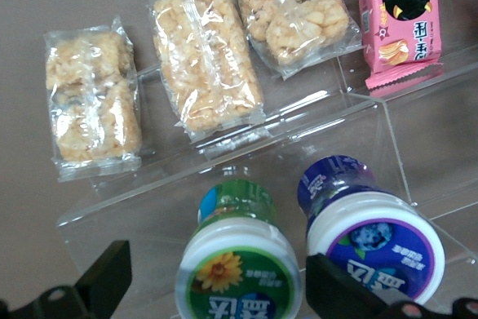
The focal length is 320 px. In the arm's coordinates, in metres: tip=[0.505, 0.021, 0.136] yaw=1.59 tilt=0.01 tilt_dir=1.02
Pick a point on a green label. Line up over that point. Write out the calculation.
Green label: at (240, 289)
Going straight down, the gripper lands at: (225, 243)
Gap right in the image ≈ 0.007 m
Gap up in the image ≈ -0.008 m
Image right, in the arm's axes = (cos(yaw), sin(yaw)) = (cos(1.59), sin(1.59)) = (-0.019, 1.000)
Image up, in the arm's axes = (-sin(yaw), cos(yaw)) = (-1.000, -0.019)
Move = gap right × image right + gap up × image up = 0.007 × (-0.019, 1.000) + (-0.008) × (-1.000, -0.019) = (0.008, 0.007) m
Goal = tip + move = (0.505, 0.021) + (0.008, 0.007) = (0.513, 0.028) m
Distance to move = √(0.008² + 0.007²) = 0.011 m
Lined up already (within 0.02 m)? 0.011 < 0.02, so yes
